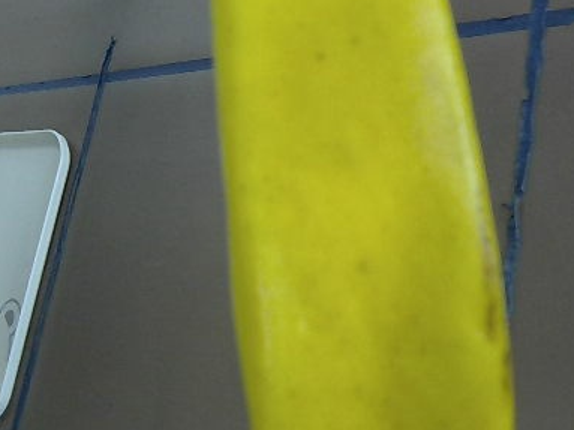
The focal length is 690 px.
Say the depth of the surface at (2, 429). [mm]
595 mm
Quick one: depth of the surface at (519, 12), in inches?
15.5 in
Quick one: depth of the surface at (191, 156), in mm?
537 mm
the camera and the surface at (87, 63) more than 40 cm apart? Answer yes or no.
yes
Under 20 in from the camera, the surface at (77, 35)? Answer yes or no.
no
